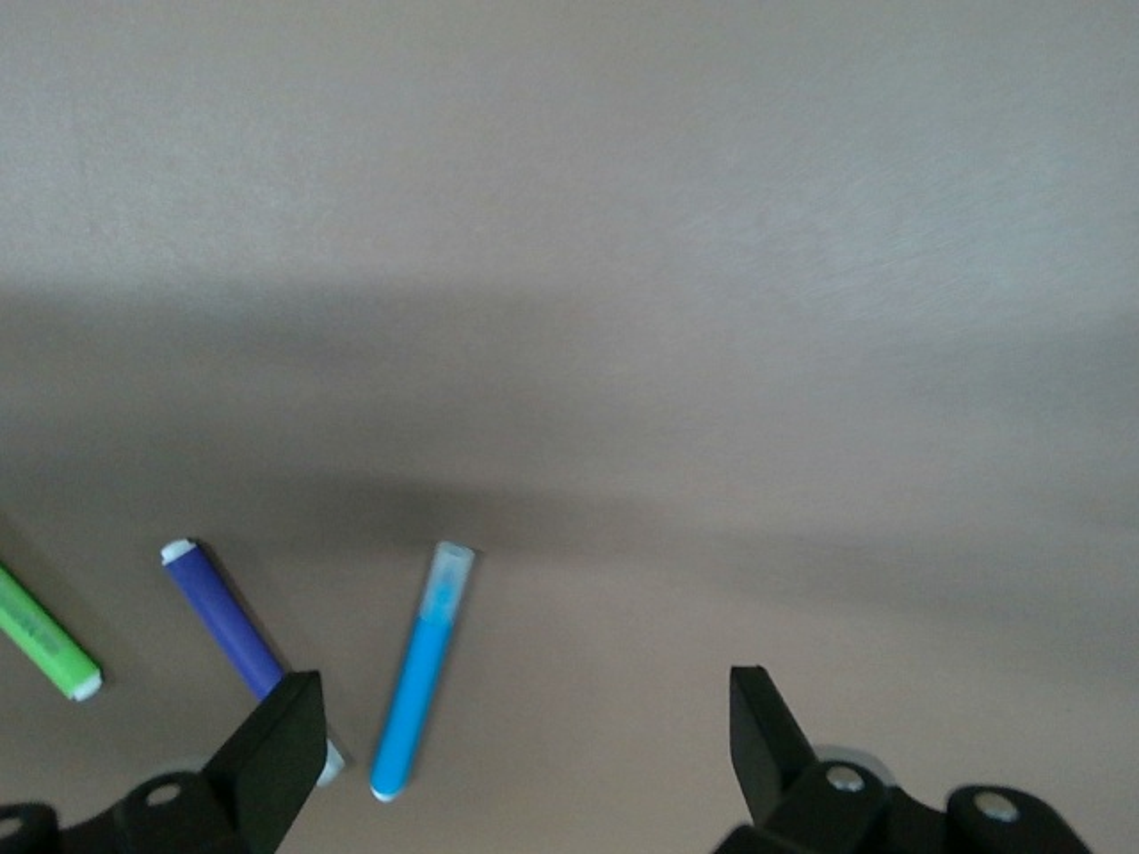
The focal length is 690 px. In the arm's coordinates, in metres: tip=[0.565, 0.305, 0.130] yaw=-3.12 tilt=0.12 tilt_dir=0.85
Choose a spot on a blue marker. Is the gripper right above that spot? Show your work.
Blue marker: at (452, 561)
Where the gripper would land: (570, 504)
Error right in the picture ≈ -0.052 m
Error up in the picture ≈ -0.026 m
Picture right, in the arm's axes = (cos(yaw), sin(yaw)) = (cos(-3.12), sin(-3.12)) = (-1.000, -0.022)
Picture up, in the arm's axes = (-sin(yaw), cos(yaw)) = (0.022, -1.000)
Move = error right × picture right + error up × picture up = -0.052 × (-1.000, -0.022) + (-0.026) × (0.022, -1.000) = (0.051, 0.027) m
Target = tip + move = (0.565, 0.305) + (0.051, 0.027) = (0.616, 0.332) m
Length of the move = √(0.051² + 0.027²) = 0.058 m
Lined up (within 0.02 m)? 0.058 ≥ 0.02, so no
